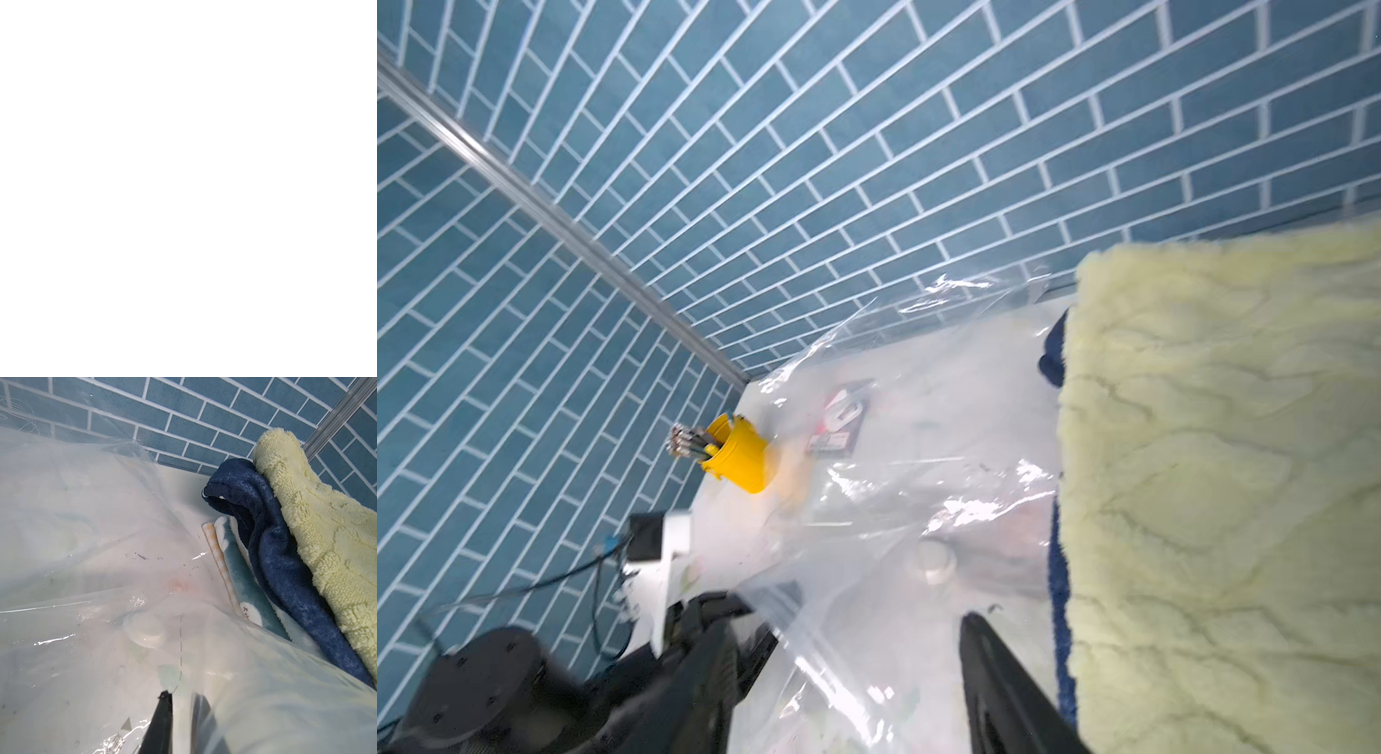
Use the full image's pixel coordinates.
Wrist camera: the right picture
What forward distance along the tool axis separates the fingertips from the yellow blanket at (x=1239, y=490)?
10.3 centimeters

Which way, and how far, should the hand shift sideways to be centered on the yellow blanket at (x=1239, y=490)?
right: 19.6 centimeters

